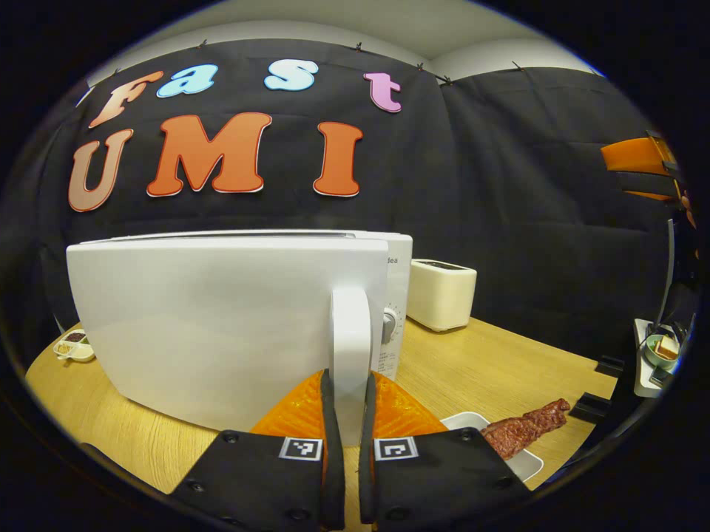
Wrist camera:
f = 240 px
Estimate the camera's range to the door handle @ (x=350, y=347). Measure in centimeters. 11.3 cm
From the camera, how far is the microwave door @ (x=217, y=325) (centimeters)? 13.2 cm
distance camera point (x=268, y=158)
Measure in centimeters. 61.1 cm
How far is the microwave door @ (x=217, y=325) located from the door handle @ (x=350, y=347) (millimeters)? 90 mm
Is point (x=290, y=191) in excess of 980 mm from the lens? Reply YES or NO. NO
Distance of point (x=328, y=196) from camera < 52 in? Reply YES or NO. YES
